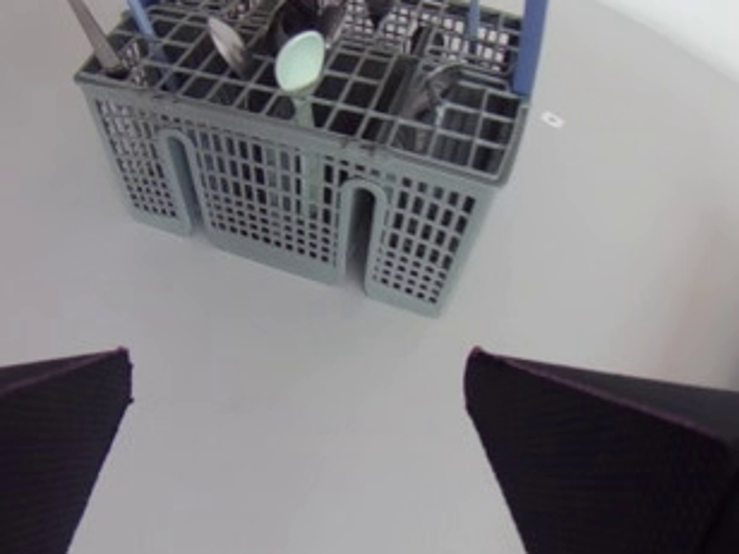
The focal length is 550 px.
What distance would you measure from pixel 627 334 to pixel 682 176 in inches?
7.09

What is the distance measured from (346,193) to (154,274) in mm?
141

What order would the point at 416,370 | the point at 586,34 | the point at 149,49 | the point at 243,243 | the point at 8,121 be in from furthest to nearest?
the point at 586,34
the point at 8,121
the point at 243,243
the point at 416,370
the point at 149,49

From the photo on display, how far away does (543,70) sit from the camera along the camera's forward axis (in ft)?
1.52

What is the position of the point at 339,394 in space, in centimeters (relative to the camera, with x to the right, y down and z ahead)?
(-1.5, 6.3, 28.7)

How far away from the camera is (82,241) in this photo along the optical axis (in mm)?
323

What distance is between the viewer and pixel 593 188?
38.7 cm

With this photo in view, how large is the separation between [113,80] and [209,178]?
7.6cm

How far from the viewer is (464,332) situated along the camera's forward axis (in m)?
0.31

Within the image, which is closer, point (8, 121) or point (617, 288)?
point (617, 288)

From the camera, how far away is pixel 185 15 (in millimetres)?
265

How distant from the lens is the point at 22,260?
30.9cm

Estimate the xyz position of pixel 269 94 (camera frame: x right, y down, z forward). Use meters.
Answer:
(-0.045, -0.084, 0.238)

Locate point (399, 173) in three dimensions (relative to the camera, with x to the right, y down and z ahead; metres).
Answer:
(0.013, -0.043, 0.226)

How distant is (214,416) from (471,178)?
0.575 feet

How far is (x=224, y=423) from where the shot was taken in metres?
0.27

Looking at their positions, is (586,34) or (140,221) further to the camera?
(586,34)

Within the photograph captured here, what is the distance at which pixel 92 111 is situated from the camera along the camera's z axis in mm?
261

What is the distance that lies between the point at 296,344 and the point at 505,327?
0.12 meters

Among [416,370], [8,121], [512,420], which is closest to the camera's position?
[512,420]

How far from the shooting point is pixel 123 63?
0.24 metres

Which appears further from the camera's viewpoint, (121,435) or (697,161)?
(697,161)

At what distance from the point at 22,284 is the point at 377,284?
225 mm
